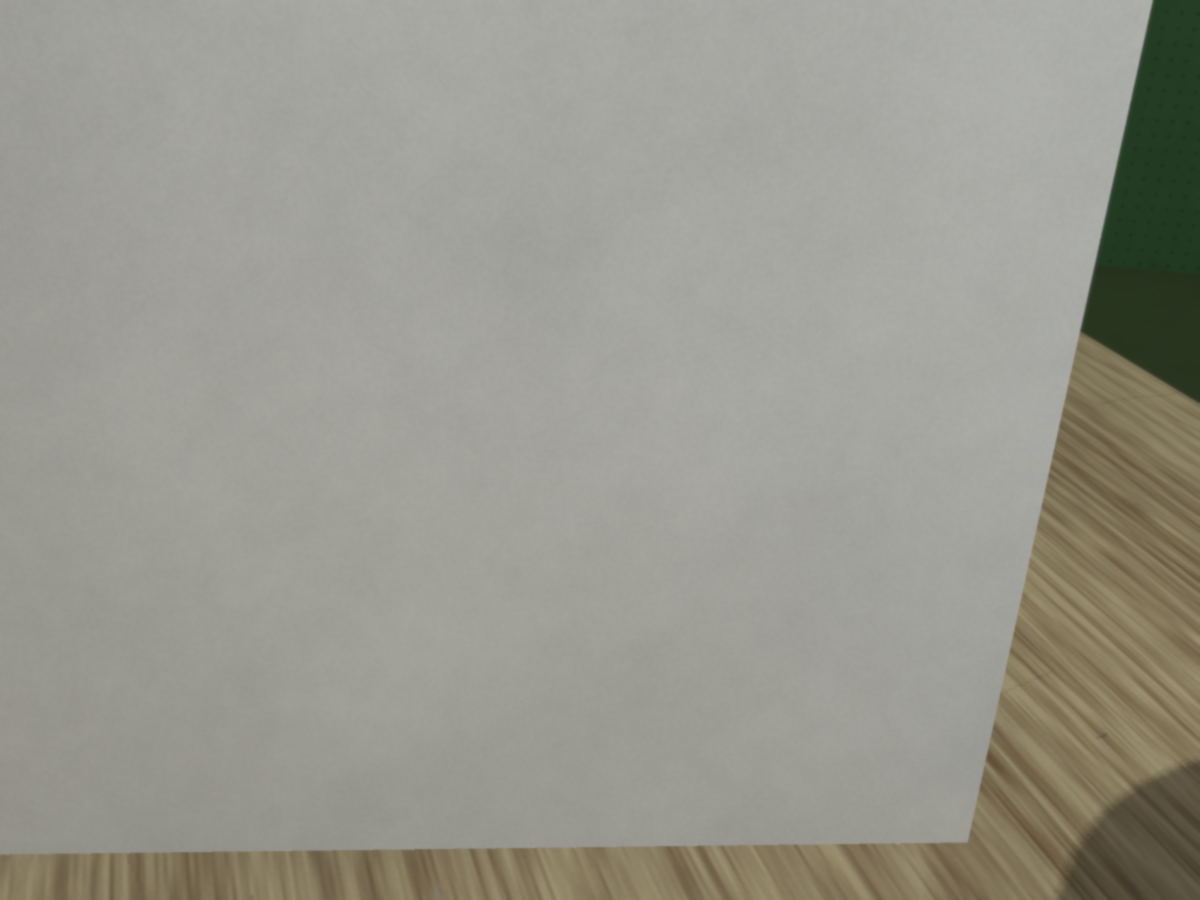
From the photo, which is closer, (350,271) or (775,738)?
(350,271)

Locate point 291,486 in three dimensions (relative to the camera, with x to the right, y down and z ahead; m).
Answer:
(-0.054, 0.006, 0.238)

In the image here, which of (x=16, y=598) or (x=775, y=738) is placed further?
(x=775, y=738)

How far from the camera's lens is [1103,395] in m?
0.51

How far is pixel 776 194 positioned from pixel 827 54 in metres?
0.02

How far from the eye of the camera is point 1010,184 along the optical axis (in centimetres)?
22.3

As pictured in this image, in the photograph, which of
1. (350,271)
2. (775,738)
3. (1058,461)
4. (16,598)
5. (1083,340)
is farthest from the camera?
(1083,340)

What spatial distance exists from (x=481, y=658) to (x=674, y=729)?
0.137ft

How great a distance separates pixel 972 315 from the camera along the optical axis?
233 mm

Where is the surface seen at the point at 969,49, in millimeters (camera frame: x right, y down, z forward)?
(58, -63, 212)

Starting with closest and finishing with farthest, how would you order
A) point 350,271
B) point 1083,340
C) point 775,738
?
1. point 350,271
2. point 775,738
3. point 1083,340

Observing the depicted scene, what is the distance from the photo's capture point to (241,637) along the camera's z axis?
0.25 m

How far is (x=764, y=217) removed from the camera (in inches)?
8.75

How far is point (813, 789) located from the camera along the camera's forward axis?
0.911 ft

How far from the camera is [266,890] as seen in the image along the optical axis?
26.6cm

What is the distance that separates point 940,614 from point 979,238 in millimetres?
75

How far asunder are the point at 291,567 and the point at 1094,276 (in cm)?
316.1

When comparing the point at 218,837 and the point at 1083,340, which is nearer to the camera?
the point at 218,837

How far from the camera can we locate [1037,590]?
1.245 feet

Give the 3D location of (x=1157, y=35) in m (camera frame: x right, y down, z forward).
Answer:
(1.224, -0.910, 2.979)

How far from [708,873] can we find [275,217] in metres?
0.15

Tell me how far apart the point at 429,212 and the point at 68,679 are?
0.11 meters

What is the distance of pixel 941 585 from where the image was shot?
0.844 ft
